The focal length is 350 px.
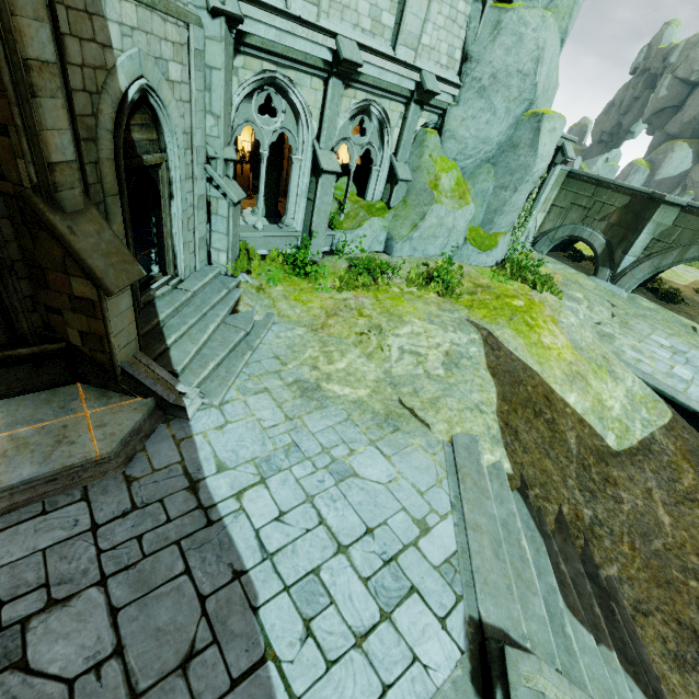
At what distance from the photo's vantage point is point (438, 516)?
5.80m

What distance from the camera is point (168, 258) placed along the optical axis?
807 centimetres

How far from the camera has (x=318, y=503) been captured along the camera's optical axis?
5.51 metres

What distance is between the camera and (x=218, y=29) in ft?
22.7

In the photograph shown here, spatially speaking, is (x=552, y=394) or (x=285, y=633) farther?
(x=552, y=394)

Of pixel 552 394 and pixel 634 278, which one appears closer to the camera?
pixel 552 394

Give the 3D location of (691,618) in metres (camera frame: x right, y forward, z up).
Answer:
(6.30, 6.45, -4.95)

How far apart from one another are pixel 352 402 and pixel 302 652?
169 inches

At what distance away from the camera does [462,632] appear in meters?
4.52

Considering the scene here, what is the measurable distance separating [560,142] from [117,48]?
1908 cm

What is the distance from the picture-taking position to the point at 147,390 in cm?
608

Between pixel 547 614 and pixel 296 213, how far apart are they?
11185mm

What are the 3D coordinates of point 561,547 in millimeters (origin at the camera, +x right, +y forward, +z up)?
(3940, 6515, -3677)

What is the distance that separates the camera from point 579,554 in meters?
6.63

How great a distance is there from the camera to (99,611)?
3.91m

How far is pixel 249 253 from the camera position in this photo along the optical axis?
33.6 feet

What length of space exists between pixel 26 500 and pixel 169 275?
526 cm

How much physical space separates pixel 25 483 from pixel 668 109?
213ft

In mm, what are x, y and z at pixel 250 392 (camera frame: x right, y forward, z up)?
(-2018, 7132, -883)

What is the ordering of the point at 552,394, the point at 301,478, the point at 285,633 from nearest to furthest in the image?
the point at 285,633, the point at 301,478, the point at 552,394

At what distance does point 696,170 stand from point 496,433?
4838 cm

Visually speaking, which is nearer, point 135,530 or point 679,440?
point 135,530

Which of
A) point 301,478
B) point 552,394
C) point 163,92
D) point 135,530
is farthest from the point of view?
point 552,394
